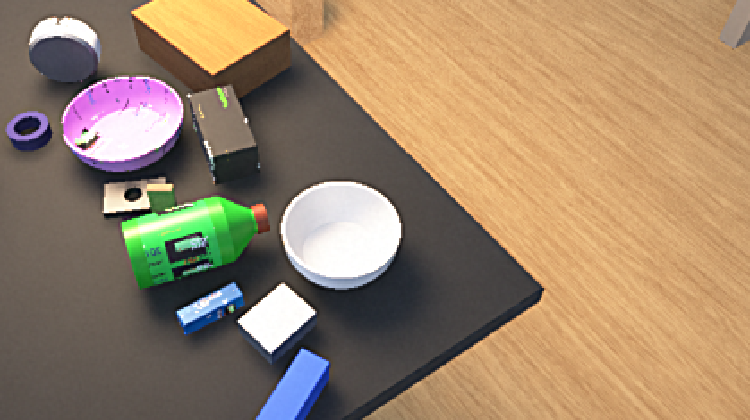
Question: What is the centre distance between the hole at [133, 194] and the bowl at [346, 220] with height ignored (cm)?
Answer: 24.3

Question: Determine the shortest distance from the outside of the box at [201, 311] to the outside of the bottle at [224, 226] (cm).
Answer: 2.3

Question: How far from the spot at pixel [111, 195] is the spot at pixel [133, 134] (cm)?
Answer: 10.0

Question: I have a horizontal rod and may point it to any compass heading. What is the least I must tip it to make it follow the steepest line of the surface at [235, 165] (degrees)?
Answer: 90

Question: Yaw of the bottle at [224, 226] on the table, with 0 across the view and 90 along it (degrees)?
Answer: 23

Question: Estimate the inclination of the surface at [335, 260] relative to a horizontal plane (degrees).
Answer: 0

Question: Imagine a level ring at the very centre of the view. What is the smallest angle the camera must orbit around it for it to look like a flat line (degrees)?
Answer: 52

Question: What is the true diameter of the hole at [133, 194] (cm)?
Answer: 2.1

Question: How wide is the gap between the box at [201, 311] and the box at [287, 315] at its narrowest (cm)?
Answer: 2.0

